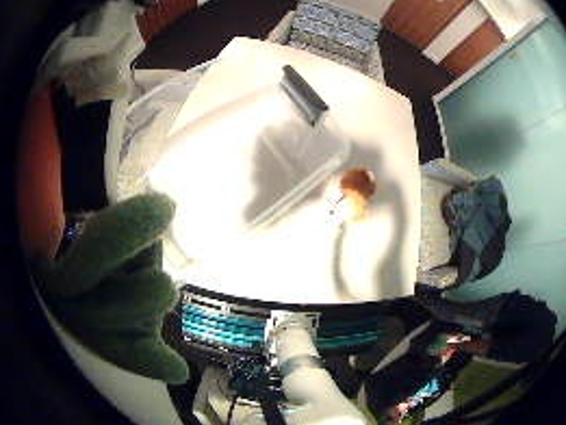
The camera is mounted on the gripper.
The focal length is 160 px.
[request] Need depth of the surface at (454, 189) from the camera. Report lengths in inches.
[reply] About 34.1 inches
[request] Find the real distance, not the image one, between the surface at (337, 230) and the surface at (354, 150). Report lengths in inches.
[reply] About 9.6 inches
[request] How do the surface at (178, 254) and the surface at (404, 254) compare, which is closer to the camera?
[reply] The surface at (178, 254)
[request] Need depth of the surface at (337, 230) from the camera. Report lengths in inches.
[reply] About 15.9 inches
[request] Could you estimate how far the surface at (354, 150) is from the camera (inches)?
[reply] About 16.8 inches
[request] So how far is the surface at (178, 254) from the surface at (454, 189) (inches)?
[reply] About 66.5 inches
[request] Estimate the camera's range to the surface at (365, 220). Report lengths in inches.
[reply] About 16.3 inches
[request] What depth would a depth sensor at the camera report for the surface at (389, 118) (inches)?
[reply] About 18.0 inches
